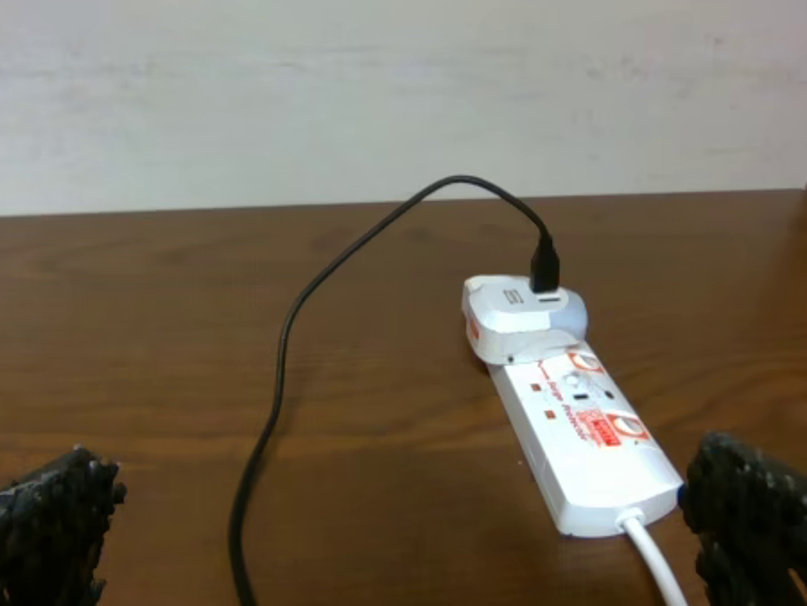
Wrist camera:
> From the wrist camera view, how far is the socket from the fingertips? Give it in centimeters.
Approximately 23.9 cm.
